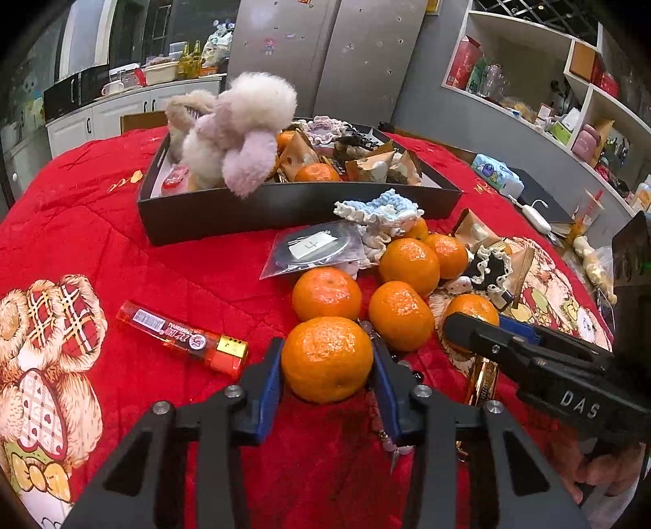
Can you tell how far the black tray at column 285, row 208 is from the camera? (in centimetres) Spell it out. Eighteen centimetres
How far away from the viewer does the red lighter at column 183, row 338 sit? (in centimetres) Spell it out. Eleven centimetres
The mandarin at column 326, row 358 and the plastic bag at column 313, row 248: how much farther off is the second one? (in centimetres) Spell it out. Five centimetres
Checking: how far is the mandarin at column 326, row 358 from the black tray at column 285, row 208? (in centimetres) Spell it out. Twelve centimetres
Does the camera see the point at column 309, row 317 from a shorter distance than the point at column 243, row 209? Yes
I'd like the distance from the camera to the fluffy plush toy at column 240, row 130. (in centimetres) Spell it out. Thirteen centimetres
camera to the point at column 259, row 108 distance pls
(in centimetres) Spell it out. Thirteen centimetres
